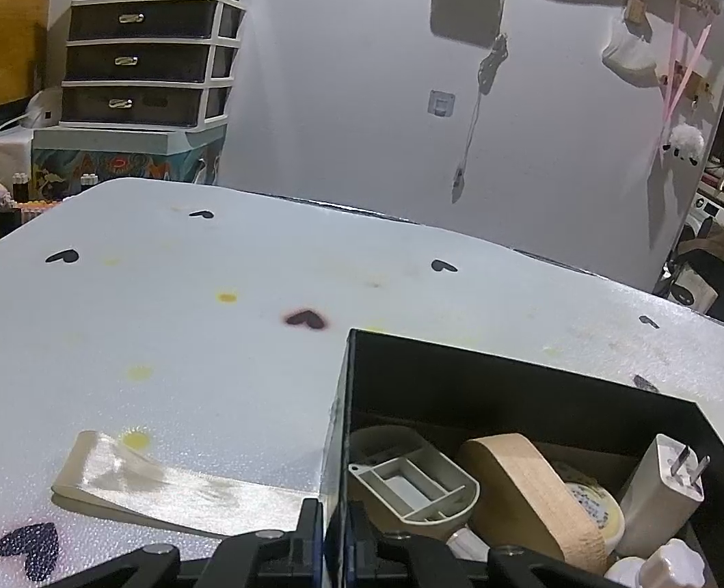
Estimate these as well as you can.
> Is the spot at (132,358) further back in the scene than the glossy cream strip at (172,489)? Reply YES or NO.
YES
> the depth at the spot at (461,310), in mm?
417 millimetres
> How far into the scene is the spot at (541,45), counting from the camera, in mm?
970 millimetres
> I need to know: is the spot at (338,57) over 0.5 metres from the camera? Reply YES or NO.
YES
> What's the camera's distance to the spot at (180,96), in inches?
34.8 inches
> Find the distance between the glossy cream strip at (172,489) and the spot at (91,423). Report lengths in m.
0.062 metres
